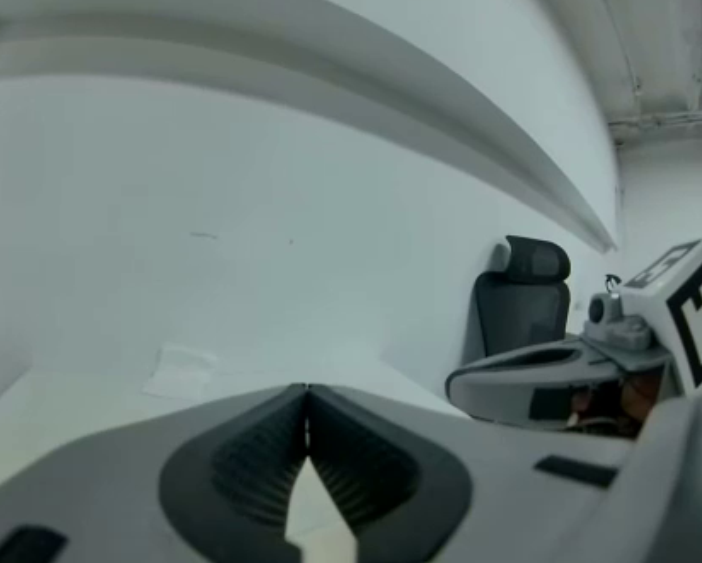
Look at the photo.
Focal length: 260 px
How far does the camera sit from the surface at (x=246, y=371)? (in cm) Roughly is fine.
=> 50
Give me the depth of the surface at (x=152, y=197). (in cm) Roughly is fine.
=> 35
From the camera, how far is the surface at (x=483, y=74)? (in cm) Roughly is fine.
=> 55
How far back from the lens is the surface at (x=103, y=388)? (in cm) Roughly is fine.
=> 31
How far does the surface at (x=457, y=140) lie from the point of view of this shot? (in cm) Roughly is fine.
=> 74
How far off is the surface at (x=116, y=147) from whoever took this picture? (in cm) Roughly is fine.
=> 30
